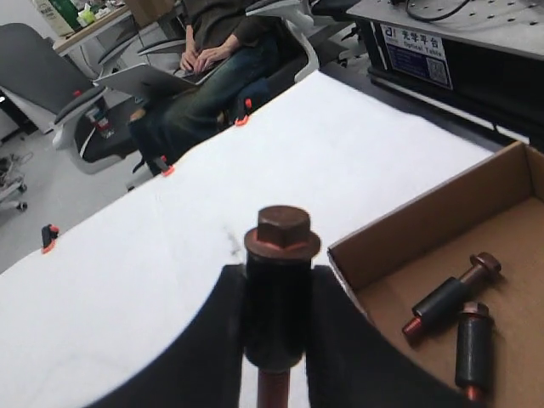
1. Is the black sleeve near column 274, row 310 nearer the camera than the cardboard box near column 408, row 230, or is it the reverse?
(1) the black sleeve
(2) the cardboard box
1
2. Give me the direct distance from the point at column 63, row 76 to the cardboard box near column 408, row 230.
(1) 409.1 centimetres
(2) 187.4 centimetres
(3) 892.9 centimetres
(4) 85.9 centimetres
2
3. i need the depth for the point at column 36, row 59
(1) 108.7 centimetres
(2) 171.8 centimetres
2
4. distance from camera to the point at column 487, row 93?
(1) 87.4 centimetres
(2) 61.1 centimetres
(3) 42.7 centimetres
3
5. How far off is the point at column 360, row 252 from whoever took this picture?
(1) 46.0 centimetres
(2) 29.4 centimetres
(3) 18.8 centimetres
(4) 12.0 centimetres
2
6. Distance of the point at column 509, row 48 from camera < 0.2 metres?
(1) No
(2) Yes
1
